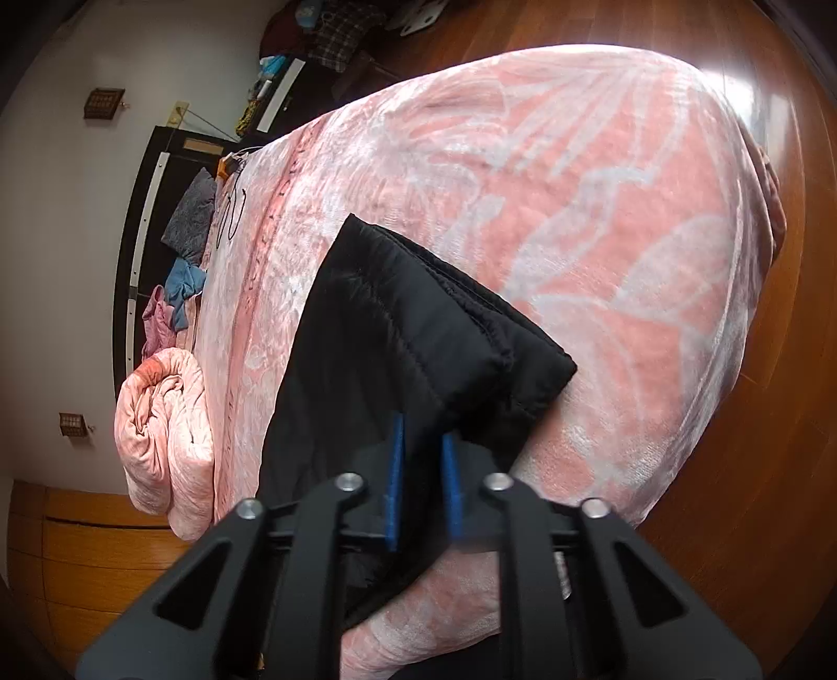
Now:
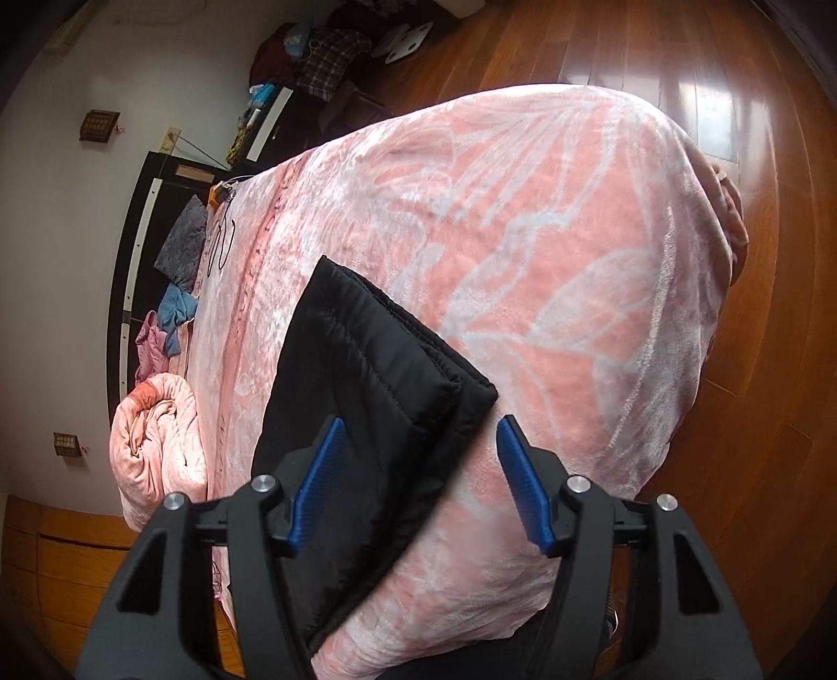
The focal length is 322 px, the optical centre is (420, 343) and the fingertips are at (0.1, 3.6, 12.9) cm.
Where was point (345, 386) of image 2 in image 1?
[368, 356]
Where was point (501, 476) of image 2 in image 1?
[576, 463]
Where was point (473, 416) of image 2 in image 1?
[549, 392]
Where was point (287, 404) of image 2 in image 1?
[305, 377]
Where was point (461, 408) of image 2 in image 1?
[532, 383]
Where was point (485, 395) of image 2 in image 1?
[564, 367]
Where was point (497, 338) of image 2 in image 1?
[576, 302]
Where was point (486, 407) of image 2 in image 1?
[563, 381]
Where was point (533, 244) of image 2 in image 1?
[614, 199]
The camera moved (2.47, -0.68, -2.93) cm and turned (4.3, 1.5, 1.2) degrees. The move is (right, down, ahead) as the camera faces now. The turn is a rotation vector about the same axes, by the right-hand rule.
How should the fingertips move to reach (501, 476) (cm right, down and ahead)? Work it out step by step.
Match in image 1: (576, 463)
Lens distortion: too large to triangulate
Estimated depth: about 14.6 cm
Right of the camera: about 4.0 cm
Down from the camera: about 6.5 cm
Offset = (right, down, depth) - fingertips = (4.0, 6.5, 14.6) - (0.1, 3.6, 12.9) = (3.9, 2.9, 1.7) cm
Is that point where the fingertips would close? no
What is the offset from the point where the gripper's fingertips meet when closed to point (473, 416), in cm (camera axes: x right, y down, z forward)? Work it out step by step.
Match in image 1: (549, 392)
Lens distortion: too large to triangulate
Estimated depth: about 14.7 cm
Right of the camera = (x - centre x) * depth / focal length = (473 - 420) * 14.7 / 322 = 2.4 cm
Down from the camera = (y - centre y) * depth / focal length = (416 - 343) * 14.7 / 322 = 3.3 cm
Offset = (right, down, depth) - fingertips = (2.4, 3.3, 14.7) - (0.1, 3.6, 12.9) = (2.3, -0.3, 1.8) cm
Is that point where the fingertips would close? no
